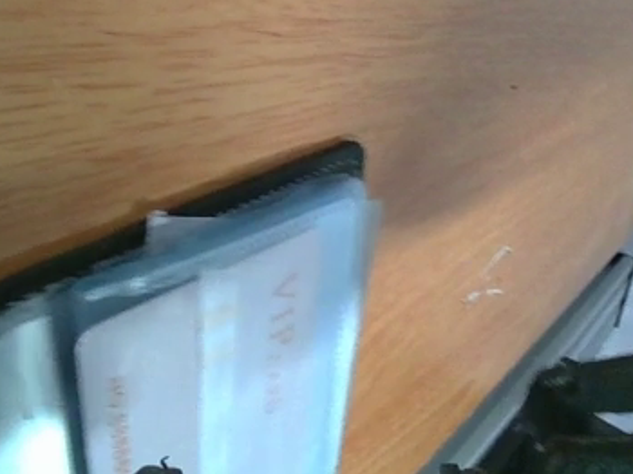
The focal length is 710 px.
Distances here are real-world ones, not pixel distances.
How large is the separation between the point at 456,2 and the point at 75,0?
0.120 m

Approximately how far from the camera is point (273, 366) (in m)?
0.139

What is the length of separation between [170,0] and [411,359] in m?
0.164

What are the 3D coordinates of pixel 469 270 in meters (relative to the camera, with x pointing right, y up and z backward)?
(0.056, -0.012, -0.262)

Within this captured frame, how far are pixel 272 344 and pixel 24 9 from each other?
0.243 ft

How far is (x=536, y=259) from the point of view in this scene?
1.128 ft

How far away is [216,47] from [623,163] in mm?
406

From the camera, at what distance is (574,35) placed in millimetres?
283

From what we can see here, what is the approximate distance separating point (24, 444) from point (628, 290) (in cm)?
66.5

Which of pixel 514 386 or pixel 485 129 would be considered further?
pixel 514 386

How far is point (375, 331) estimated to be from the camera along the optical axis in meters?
0.208

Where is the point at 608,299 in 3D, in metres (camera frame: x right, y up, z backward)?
(0.239, -0.051, -0.580)

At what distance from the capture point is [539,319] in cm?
39.5

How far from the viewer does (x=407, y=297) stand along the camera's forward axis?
221 millimetres

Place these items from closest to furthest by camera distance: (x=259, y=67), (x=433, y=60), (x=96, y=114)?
(x=96, y=114), (x=259, y=67), (x=433, y=60)

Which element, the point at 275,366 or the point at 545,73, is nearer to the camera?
the point at 275,366

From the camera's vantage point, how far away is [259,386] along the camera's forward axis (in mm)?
137

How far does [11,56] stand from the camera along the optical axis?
0.286 feet

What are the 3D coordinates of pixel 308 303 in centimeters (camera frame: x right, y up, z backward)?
(-0.2, -1.3, -14.2)

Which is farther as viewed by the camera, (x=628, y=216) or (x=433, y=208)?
(x=628, y=216)

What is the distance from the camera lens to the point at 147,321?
0.353 feet

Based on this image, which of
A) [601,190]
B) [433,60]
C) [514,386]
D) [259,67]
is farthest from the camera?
[601,190]
